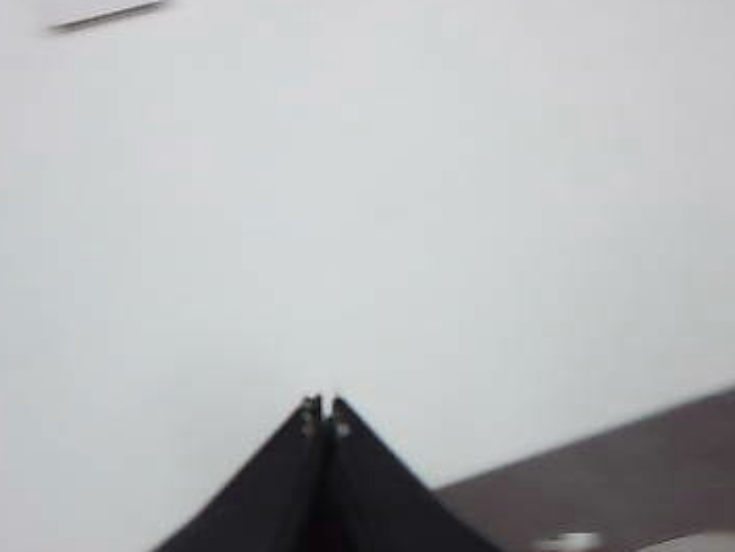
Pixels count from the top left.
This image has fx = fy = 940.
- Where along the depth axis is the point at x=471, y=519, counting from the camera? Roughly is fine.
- Approx. 0.81 m
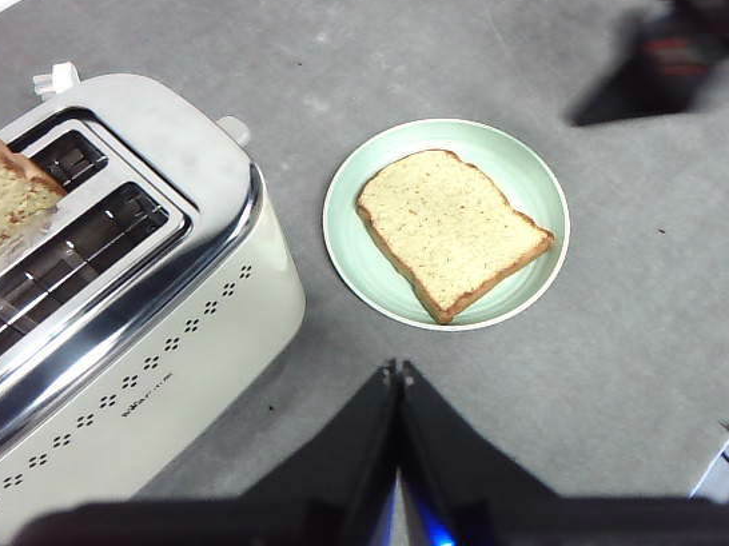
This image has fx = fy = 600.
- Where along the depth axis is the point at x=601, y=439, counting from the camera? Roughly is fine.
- Approx. 0.43 m
